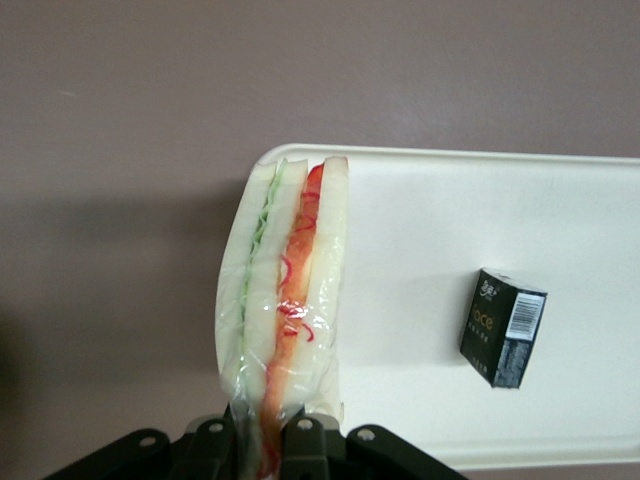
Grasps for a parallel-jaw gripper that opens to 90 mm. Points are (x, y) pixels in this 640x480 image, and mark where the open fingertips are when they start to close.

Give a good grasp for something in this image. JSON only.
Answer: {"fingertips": [[466, 373], [498, 267]]}

